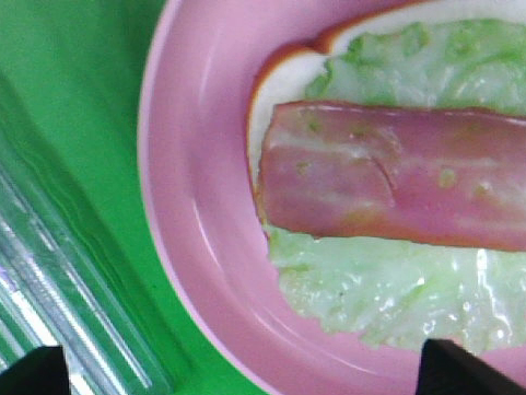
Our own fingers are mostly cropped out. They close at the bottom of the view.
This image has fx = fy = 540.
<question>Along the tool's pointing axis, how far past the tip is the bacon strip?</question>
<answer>Looks like 6.2 centimeters.</answer>
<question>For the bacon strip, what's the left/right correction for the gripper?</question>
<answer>About 6.8 centimeters right, I think.</answer>
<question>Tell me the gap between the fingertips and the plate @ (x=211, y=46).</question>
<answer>11.5 centimeters.</answer>
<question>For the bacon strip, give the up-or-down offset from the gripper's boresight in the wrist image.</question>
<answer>3.0 centimeters up.</answer>
